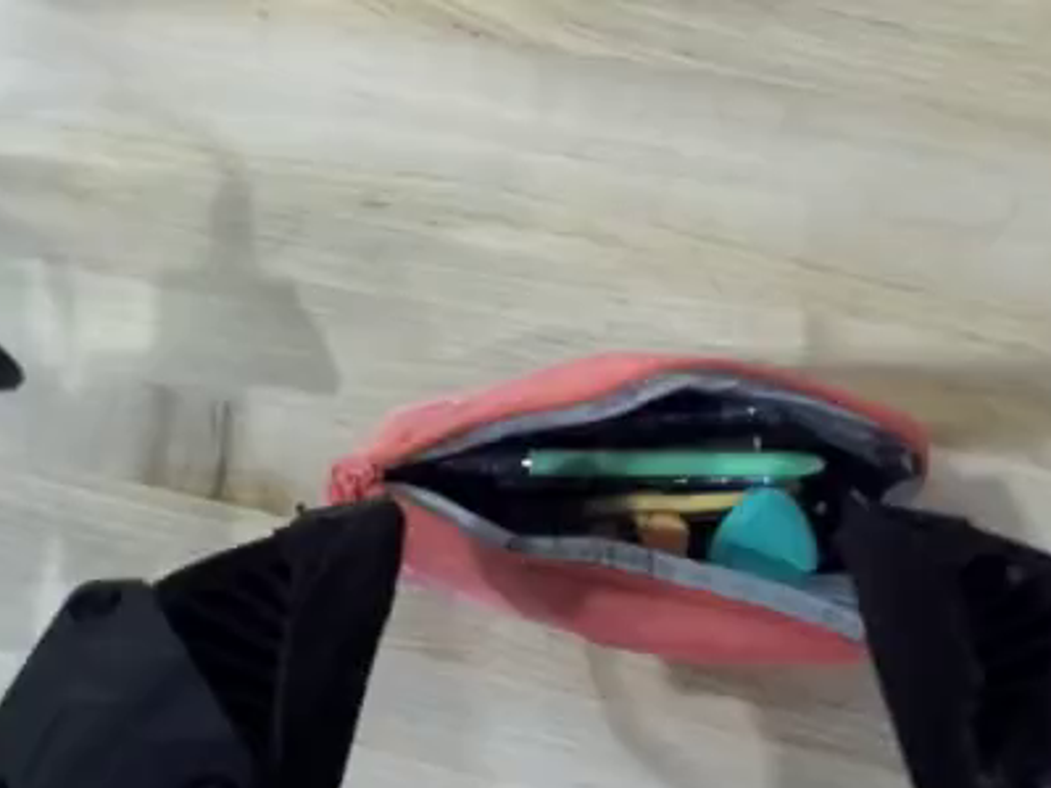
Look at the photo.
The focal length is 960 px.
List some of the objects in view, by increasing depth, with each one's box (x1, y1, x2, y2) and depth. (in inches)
1. green pen: [435, 448, 824, 490]; 14.6 in
2. teal plastic object: [709, 488, 819, 582]; 14.8 in

